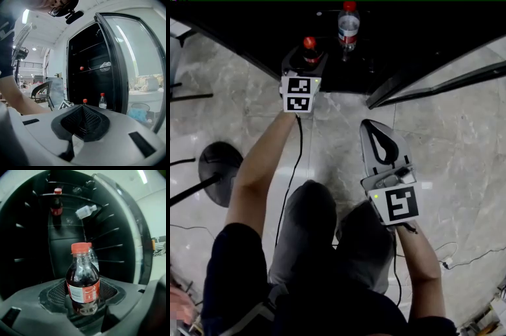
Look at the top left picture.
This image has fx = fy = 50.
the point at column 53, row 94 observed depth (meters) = 1.29
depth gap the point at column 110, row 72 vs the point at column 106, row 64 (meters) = 0.14
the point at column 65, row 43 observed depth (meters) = 1.69
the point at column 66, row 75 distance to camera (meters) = 0.40
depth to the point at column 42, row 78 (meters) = 2.36
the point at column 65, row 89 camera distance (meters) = 1.53
